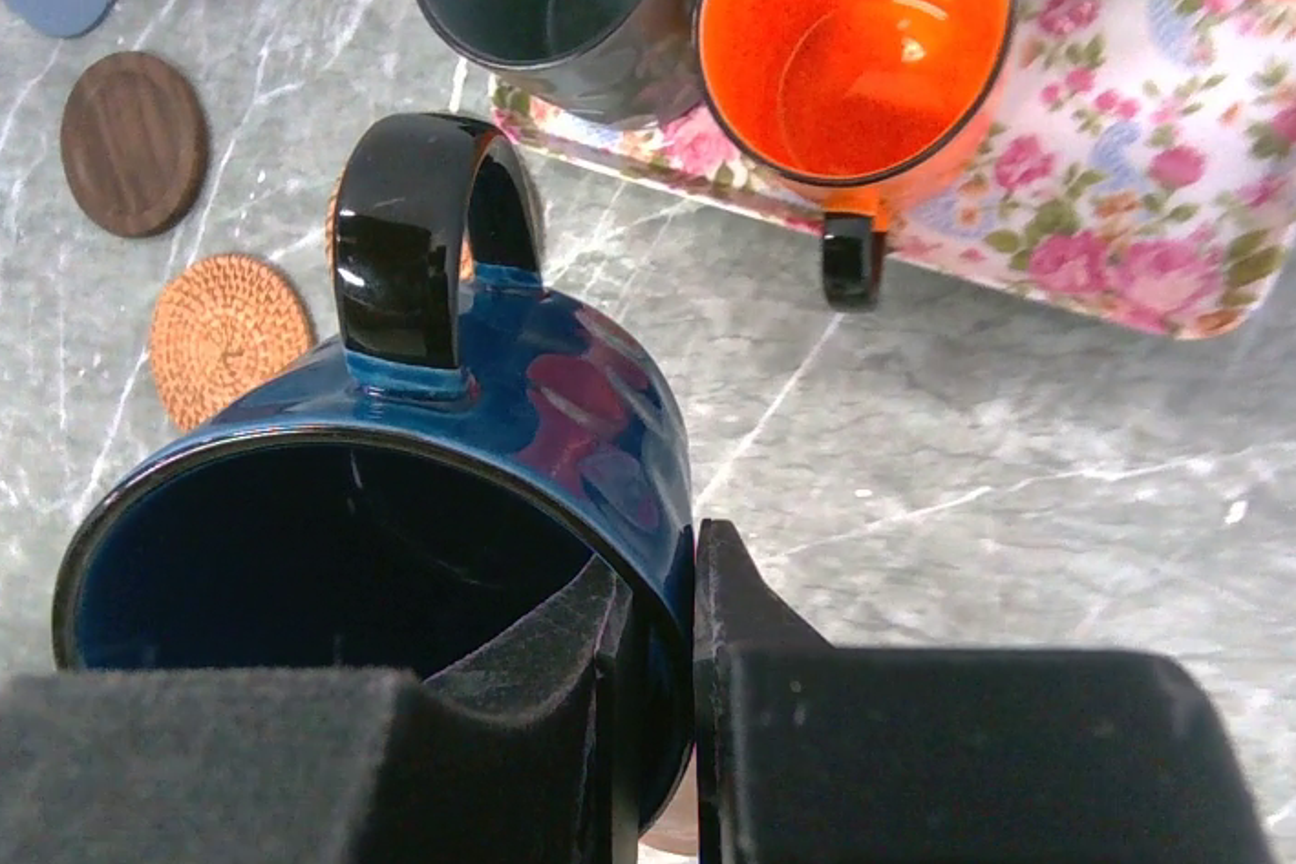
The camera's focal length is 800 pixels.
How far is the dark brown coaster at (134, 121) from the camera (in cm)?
39.1
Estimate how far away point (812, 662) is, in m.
0.035
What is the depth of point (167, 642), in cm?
12.4
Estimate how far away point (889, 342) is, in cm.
30.4
